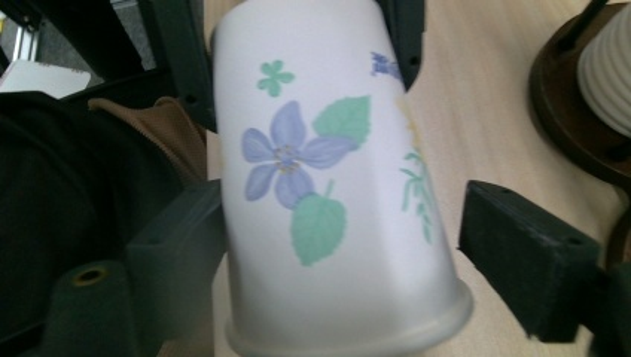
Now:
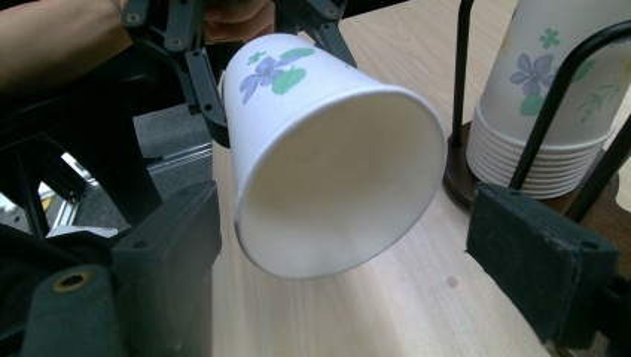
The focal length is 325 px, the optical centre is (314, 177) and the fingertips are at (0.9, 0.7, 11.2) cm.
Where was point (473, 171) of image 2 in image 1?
[584, 92]
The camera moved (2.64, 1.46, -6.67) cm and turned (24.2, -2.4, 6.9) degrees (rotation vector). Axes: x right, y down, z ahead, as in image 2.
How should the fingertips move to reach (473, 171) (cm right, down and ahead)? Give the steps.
Match in image 1: (584, 92)
Lens distortion: small
With the camera's turn undone = (584, 92) rotated by (-24.2, 2.4, -6.9) degrees = (592, 198)
Shift in x = 592 - 473 = 119 px
Pixels from centre = 592 - 314 = 278 px
Depth = (focal length * move right - pixels from centre * move ahead) / shift = (325 * 2.64 - 278 * (-6.67)) / 119 = (858 - (-1854.26)) / 119 = 2712.26 / 119 = 22.8 cm
Right of the camera = (x - centre x) * depth / focal length = (473 - 314) * 22.8 / 325 = 11.2 cm
Down from the camera = (y - centre y) * depth / focal length = (171 - 177) * 22.8 / 325 = -0.4 cm
From the fingertips = (right, down, depth) - fingertips = (11.2, -0.4, 22.8) - (0.9, 0.7, 11.2) = (10.3, -1.1, 11.6) cm
Between the fingers? no
